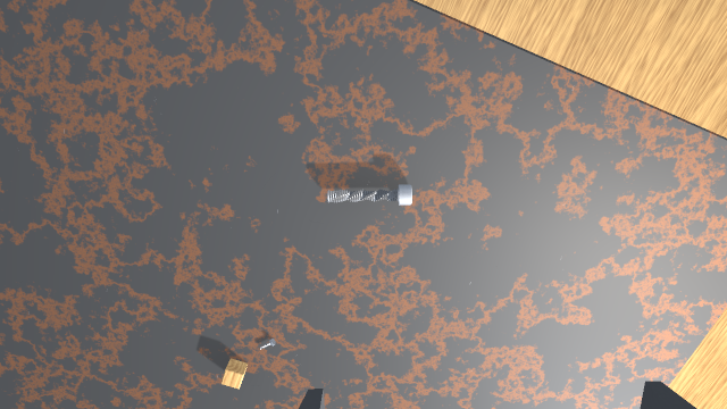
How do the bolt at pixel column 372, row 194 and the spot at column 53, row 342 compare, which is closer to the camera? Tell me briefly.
The bolt at pixel column 372, row 194, by the look of it.
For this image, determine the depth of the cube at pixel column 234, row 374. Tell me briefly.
Looks like 45.3 cm.
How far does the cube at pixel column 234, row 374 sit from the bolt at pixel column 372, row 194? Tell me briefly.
Best guess: 23.4 cm.
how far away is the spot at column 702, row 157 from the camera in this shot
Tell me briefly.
About 40.1 cm from the camera.
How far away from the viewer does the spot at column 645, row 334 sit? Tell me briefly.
It's about 45.6 cm away.
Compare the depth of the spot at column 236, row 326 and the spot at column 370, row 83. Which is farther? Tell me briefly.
The spot at column 236, row 326 is more distant.
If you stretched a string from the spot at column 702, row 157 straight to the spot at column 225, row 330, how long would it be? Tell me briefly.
Roughly 48.1 cm in a straight line.
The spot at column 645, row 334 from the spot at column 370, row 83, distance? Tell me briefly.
Around 37.5 cm.
